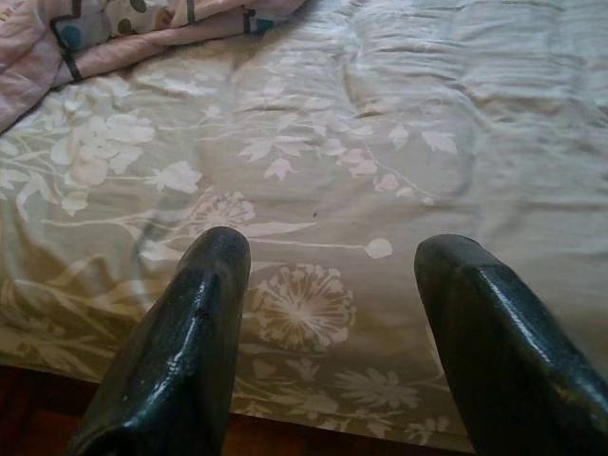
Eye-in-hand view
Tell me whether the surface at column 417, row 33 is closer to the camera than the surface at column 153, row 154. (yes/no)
No.
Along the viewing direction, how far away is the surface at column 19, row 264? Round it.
37 centimetres.
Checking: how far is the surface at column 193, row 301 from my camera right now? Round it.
7 centimetres.
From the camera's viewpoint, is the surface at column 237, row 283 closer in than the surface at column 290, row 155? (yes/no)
Yes.
